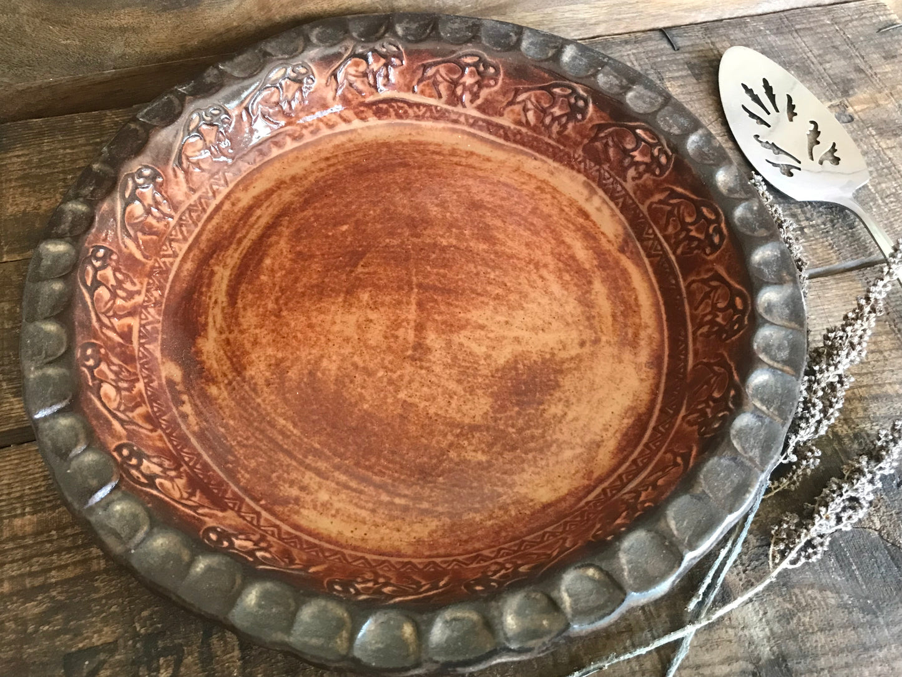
Give me the range from the camera to the silver pie server blade at <792, 135>. Roughly is fine. Write numbers in words.
Answer: fifty-one centimetres
